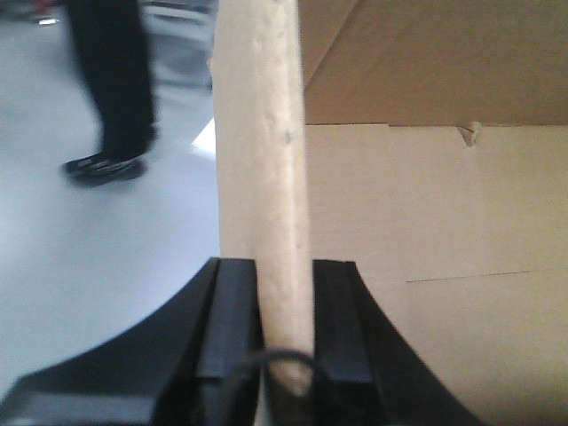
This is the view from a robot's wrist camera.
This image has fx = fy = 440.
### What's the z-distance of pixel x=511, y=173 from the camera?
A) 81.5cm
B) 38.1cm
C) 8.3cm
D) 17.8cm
B

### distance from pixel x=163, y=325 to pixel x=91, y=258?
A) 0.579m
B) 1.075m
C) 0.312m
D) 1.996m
B

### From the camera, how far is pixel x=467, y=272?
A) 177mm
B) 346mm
B

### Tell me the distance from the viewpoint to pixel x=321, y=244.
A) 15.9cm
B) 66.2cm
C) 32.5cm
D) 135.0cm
C

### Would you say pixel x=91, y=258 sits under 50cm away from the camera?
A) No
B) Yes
A

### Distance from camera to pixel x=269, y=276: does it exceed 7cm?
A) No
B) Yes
B

